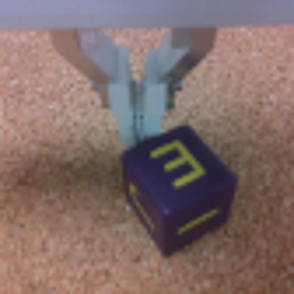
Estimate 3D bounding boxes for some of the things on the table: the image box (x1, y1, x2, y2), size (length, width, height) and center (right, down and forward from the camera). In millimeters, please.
- purple letter cube: [122, 126, 238, 256], [36, 34, 37], [12, 20, 160] mm

